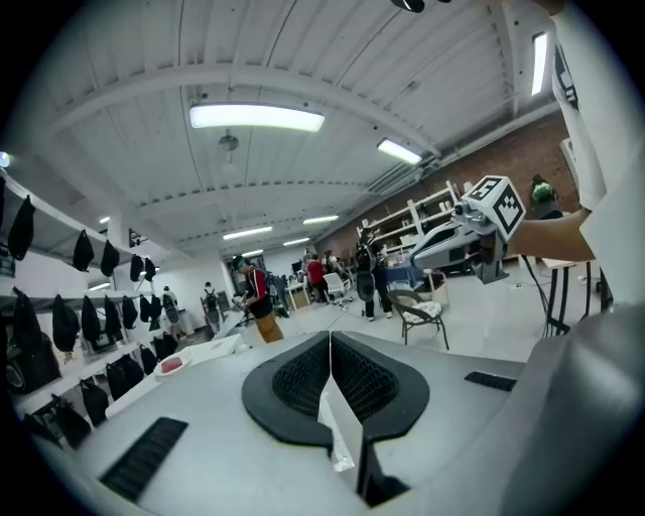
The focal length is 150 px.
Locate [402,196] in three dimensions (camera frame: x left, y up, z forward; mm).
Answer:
(-2126, 1685, 3864)

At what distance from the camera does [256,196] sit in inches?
98.64

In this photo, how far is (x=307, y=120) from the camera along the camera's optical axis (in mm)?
1175

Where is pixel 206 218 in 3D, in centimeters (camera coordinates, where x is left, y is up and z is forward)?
(265.6, 83.7, 280.9)

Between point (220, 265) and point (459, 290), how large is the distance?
20.752ft

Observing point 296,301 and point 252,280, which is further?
point 296,301

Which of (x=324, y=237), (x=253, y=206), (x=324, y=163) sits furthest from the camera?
(x=324, y=237)

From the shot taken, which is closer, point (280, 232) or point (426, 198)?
point (426, 198)

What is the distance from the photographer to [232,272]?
4779mm

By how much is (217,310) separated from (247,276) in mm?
2992

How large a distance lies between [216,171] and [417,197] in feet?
14.258

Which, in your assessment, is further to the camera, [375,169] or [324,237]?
[324,237]

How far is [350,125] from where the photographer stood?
1.771 meters

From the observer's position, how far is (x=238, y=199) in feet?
7.679

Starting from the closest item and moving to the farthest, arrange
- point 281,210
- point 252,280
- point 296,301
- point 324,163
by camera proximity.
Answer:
1. point 252,280
2. point 324,163
3. point 281,210
4. point 296,301

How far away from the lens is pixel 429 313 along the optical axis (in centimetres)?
128.4

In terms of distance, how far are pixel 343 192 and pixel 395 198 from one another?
5.493 feet

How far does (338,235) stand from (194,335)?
18.647 ft

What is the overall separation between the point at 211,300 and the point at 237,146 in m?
4.228

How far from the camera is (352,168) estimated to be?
2987 millimetres

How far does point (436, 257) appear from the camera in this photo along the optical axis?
20.0 cm

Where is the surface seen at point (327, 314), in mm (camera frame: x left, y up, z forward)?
(-10, -1423, 3543)

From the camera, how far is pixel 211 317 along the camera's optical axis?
3.642m
